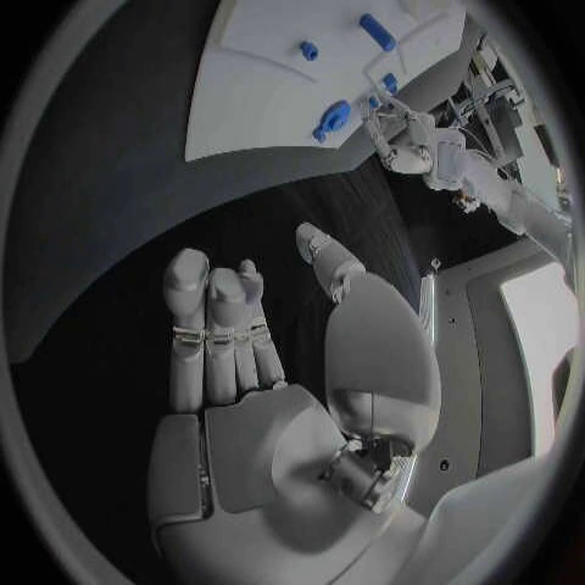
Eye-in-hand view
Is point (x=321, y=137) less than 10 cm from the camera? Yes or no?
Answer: no
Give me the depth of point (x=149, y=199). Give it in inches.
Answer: 6.0 in
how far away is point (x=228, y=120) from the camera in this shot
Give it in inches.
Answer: 5.3 in
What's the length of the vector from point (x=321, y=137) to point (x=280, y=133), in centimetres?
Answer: 8.8 cm
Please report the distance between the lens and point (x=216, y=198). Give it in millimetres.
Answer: 271 mm
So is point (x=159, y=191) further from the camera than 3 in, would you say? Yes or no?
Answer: yes
